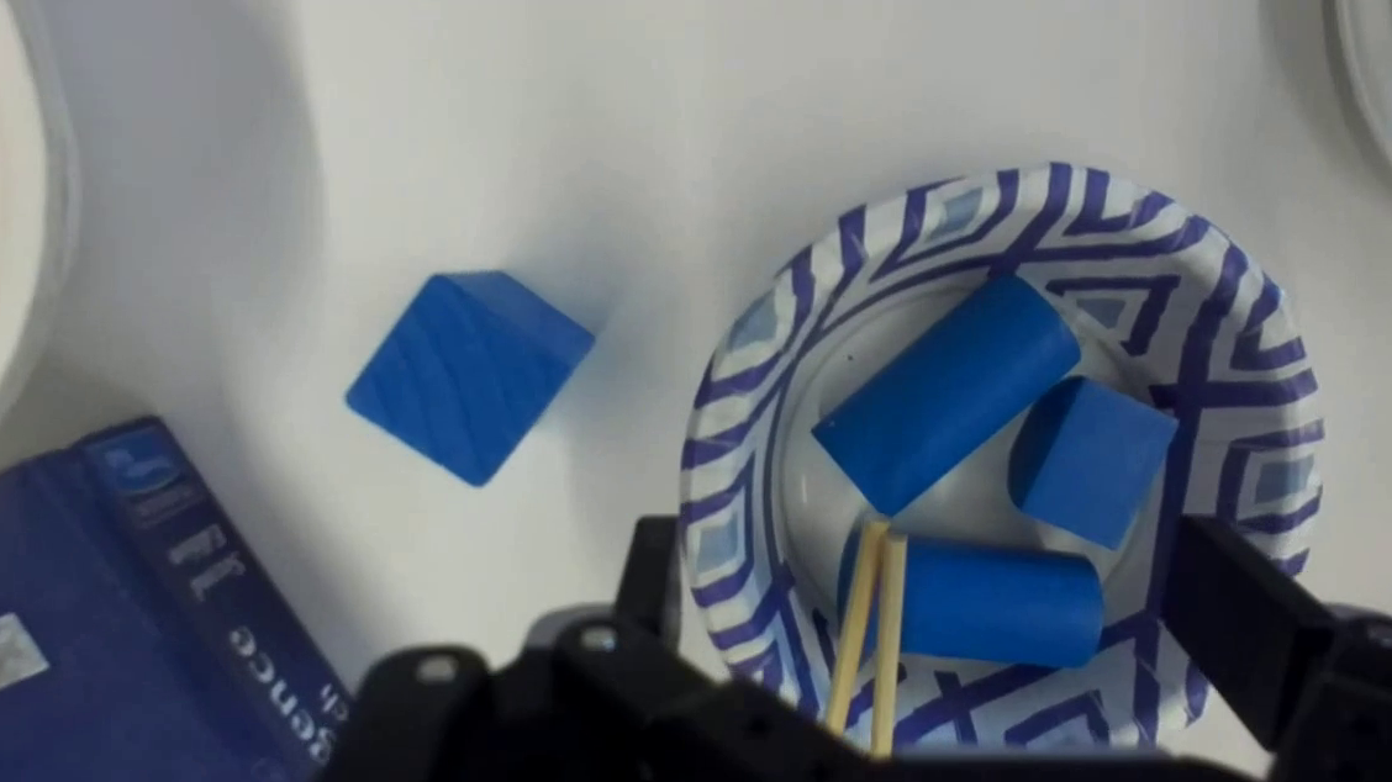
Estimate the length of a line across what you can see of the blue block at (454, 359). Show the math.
Physical size: about 3.0 cm
Edge pixels: (399, 319), (536, 419)
Size in pixels = sqrt((536 - 399)^2 + (419 - 319)^2) = 170 px
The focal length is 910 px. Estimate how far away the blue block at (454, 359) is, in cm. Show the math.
Depth = focal length * physical size / size in pixels = 910 * 3.0 / 170 = 16.1 cm
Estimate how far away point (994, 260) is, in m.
0.21
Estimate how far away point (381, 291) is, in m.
0.21
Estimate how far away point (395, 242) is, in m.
0.21
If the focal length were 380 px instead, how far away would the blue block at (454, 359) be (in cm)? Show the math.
Depth = focal length * physical size / size in pixels = 380 * 3.0 / 170 = 6.7 cm
